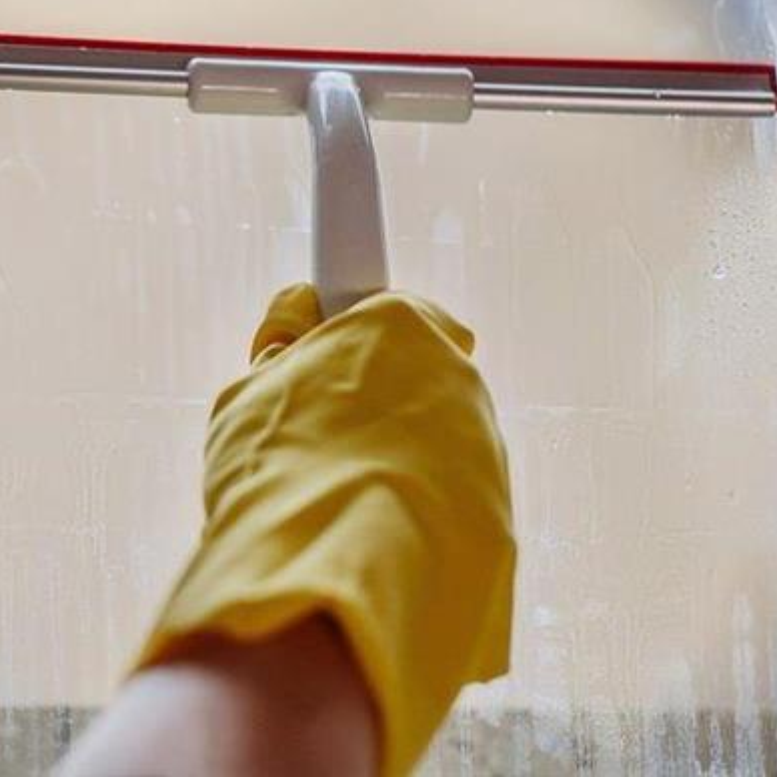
Q1. Would a 0.07 metres slot accommodate the yellow rubber glove widthwise?
Options: Yes | No
A1. No

Q2. What's the range from the camera to the metal squeegee channel?
Options: 1.028 metres | 0.497 metres | 2.125 metres | 0.241 metres
A2. 1.028 metres

Q3. Which is nearer to the camera, would you say: the squeegee or the yellow rubber glove?
Options: the yellow rubber glove | the squeegee
A3. the yellow rubber glove

Q4. Estimate the distance that separates the squeegee at x=327, y=107 and the yellow rubber glove at x=359, y=505.
Options: 0.191 metres | 0.093 metres
A4. 0.191 metres

